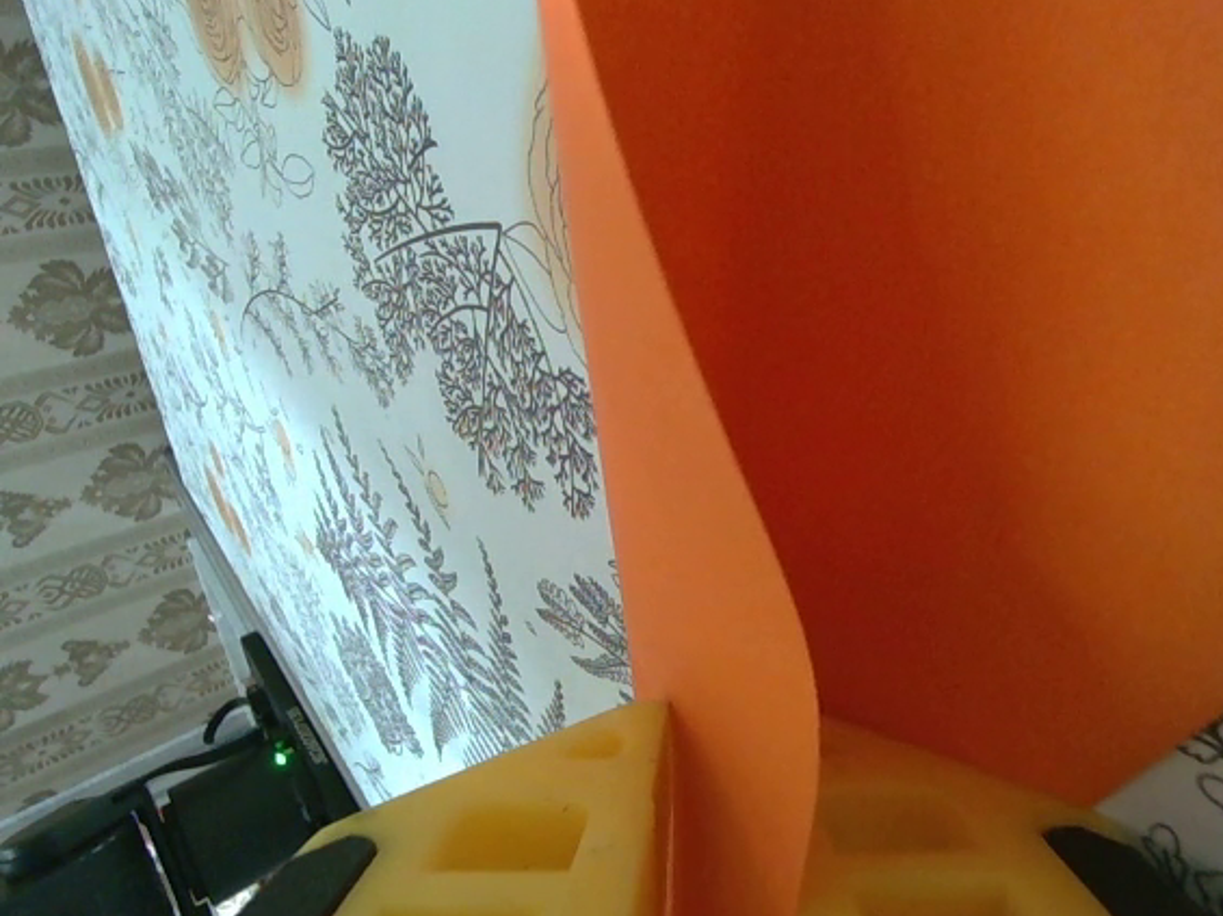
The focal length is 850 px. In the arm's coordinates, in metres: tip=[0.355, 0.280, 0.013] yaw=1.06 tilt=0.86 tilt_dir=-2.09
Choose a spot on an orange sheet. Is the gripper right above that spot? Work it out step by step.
Orange sheet: at (998, 187)
Where the gripper would land: (753, 707)
Offset right in the picture: about 0.023 m
Offset up in the picture: about 0.061 m
Picture right, in the arm's axes = (cos(yaw), sin(yaw)) = (cos(1.06), sin(1.06)) = (0.489, 0.872)
Picture up, in the arm's axes = (-sin(yaw), cos(yaw)) = (-0.872, 0.489)
Move = offset right * picture right + offset up * picture up = 0.023 * (0.489, 0.872) + 0.061 * (-0.872, 0.489) = (-0.042, 0.050) m
New position = tip + move = (0.355, 0.280) + (-0.042, 0.050) = (0.313, 0.330) m
Distance to move = sqrt((-0.042)^2 + 0.050^2) = 0.065 m
Lined up (within 0.02 m)? 0.065 >= 0.02, so no
